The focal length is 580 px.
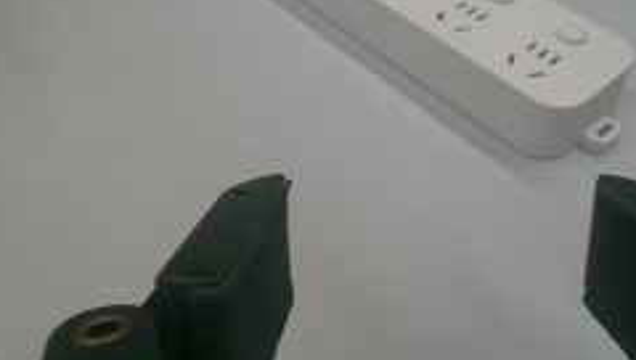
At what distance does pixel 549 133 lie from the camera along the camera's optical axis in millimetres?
232

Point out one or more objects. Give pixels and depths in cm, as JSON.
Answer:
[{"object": "strip", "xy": [451, 11], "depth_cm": 26.3}]

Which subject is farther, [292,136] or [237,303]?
[292,136]

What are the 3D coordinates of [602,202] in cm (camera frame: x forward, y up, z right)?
(9.1, -0.4, 4.7)

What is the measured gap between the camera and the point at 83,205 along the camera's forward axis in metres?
0.235

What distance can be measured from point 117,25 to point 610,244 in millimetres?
284

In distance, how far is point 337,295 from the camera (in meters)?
0.206

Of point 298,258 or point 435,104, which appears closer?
point 298,258

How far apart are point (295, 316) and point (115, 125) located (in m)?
0.125

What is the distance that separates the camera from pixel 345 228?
224 mm

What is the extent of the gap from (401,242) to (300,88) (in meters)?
0.098

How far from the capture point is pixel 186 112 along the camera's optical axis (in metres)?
0.269

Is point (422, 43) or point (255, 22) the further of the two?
point (255, 22)

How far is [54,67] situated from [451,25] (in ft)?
0.625

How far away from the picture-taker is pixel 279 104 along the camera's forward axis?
0.271m

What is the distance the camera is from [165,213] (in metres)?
0.232

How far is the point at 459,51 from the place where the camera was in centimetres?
24.5

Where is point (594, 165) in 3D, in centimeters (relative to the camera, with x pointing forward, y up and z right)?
(24.2, 0.6, 12.2)
